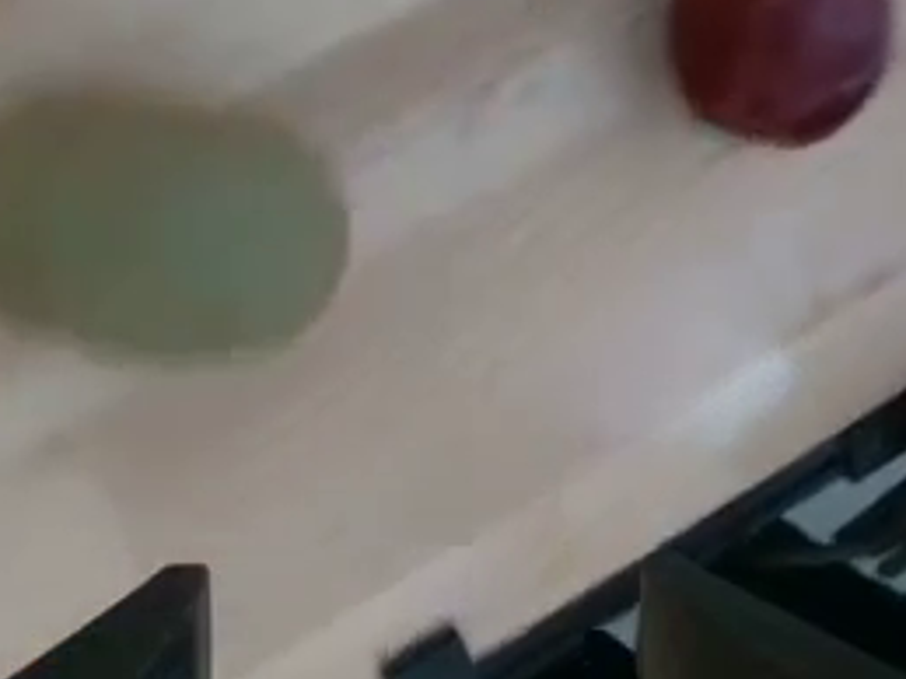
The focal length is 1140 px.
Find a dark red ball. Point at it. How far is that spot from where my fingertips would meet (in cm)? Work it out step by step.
Where the fingertips would meet: pixel (418, 602), depth ≈ 11.0 cm
Dark red ball: pixel (778, 22), depth ≈ 22.3 cm
Ahead = object depth − fingertip depth = 22.3 − 11.0 = 11.3 cm
Right of the fingertips ≈ 8.2 cm
Down from the fingertips ≈ -9.5 cm
Distance = √(ahead² + right² + down²) = √(11.3² + 8.2² + (-9.5)²) = 16.9 cm
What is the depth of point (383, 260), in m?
0.260
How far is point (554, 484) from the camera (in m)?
0.316
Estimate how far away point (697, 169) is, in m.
0.283
